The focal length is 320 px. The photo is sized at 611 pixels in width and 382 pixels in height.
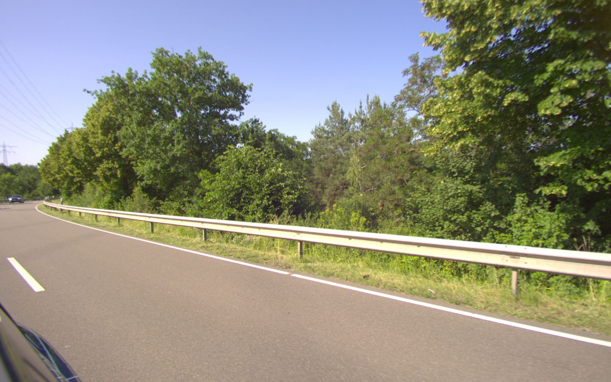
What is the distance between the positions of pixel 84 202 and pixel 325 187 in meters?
23.9

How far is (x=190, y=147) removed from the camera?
15.6m

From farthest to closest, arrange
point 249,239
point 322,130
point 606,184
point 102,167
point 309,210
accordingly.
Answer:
point 322,130 > point 102,167 > point 309,210 > point 249,239 > point 606,184

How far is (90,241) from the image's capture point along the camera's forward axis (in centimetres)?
1068

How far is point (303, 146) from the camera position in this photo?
33278 millimetres

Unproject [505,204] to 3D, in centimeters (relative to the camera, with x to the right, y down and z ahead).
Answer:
(482, 32, 783)

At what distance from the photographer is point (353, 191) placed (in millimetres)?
28146

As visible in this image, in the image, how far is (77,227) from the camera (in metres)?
15.9

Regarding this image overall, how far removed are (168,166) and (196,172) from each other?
1.82 meters

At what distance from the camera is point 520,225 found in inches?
277

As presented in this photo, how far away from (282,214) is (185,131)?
833cm

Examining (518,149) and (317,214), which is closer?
(518,149)

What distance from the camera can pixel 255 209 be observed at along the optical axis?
13.3m

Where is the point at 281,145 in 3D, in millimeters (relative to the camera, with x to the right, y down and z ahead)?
(-1406, -2548, 18531)

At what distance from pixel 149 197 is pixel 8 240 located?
45.0 ft

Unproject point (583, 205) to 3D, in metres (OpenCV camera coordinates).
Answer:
(6.77, 0.35, 7.94)

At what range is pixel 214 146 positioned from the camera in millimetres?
19500

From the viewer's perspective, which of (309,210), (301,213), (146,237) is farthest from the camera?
(309,210)

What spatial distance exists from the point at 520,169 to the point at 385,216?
17180 millimetres

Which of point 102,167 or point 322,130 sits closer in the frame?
point 102,167

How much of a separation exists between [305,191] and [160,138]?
8.08 meters

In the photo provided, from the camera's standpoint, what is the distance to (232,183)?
12852 mm

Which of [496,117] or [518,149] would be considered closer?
[496,117]
